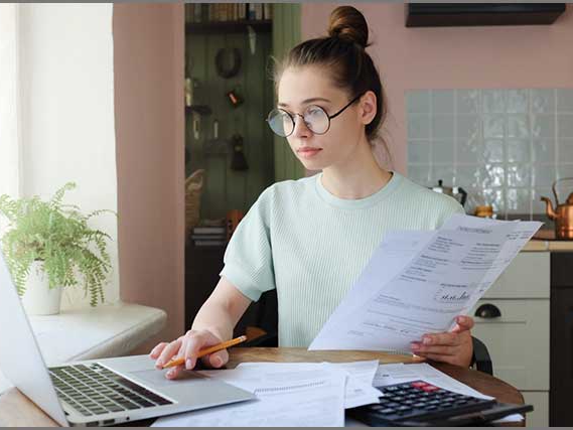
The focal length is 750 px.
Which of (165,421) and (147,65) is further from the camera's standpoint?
(147,65)

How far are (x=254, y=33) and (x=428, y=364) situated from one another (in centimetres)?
365

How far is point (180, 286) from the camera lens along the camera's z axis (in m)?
3.48

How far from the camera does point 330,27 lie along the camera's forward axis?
67.6 inches

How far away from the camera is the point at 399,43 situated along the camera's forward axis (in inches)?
153

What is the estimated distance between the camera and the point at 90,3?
2385mm

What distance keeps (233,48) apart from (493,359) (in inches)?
98.8

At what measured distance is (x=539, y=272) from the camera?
3171 mm

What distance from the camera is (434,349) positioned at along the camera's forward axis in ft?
3.97

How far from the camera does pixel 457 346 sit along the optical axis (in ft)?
3.97

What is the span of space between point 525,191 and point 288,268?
2.56 metres

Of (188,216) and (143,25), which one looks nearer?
(143,25)

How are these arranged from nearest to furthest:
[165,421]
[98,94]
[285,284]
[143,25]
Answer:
[165,421] → [285,284] → [98,94] → [143,25]

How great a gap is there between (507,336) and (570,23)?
1719 millimetres

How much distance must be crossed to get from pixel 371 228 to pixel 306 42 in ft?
1.41

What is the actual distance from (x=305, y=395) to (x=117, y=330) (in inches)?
43.8

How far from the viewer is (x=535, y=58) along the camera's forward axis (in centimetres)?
387

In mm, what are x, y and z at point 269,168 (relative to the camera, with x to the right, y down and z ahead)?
(-107, -290, 4684)

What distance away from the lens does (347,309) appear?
3.62 feet

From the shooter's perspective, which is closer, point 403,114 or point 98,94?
point 98,94

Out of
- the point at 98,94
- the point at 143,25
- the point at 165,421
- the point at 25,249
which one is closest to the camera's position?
the point at 165,421

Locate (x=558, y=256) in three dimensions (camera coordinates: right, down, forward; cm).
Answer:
(115, 18, 316)

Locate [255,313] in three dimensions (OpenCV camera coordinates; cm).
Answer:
(-16, 50, 380)
